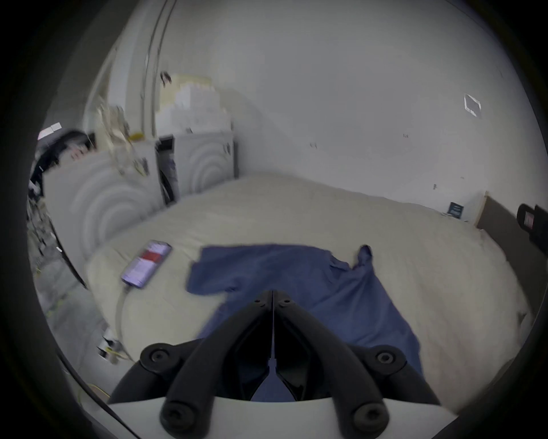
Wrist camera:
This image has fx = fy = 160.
Input: Looking at this photo, what's the depth of the point at x=302, y=315?
(A) 0.136 metres (B) 0.075 metres
Output: (B)
Input: Which is nearer in depth, the point at x=369, y=119 or the point at x=344, y=312?
(A) the point at x=369, y=119 (B) the point at x=344, y=312
Output: (B)
Input: Tell me the distance between the camera and the point at x=396, y=181.
(A) 4.410 metres (B) 0.914 metres (C) 0.416 metres (D) 2.008 metres
Output: (B)
Input: The point at x=369, y=119 to the point at x=302, y=315, how far?
(A) 0.283 metres (B) 0.579 metres (C) 1.186 metres
Output: (C)
Input: Which is more close to camera, the point at x=232, y=135 or the point at x=298, y=315?
(A) the point at x=298, y=315 (B) the point at x=232, y=135
Output: (A)
